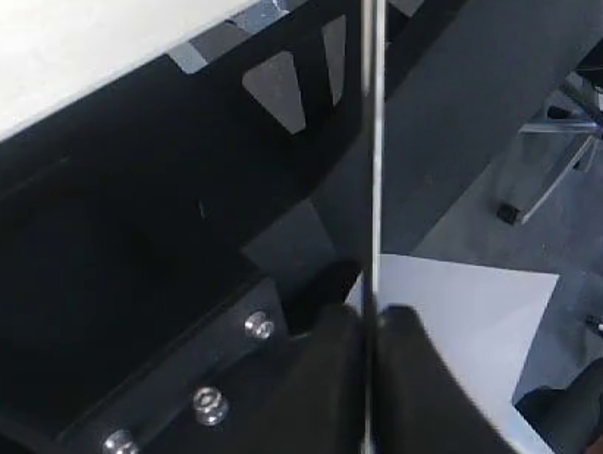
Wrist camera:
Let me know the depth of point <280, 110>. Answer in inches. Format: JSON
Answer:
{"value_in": 16.5}
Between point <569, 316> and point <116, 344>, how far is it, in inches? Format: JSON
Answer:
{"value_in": 115.1}
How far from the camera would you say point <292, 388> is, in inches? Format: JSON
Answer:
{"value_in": 3.5}
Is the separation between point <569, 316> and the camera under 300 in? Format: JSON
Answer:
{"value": true}
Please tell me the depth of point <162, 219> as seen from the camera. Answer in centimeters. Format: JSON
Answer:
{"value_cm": 31.8}
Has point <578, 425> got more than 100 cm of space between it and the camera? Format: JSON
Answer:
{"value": true}
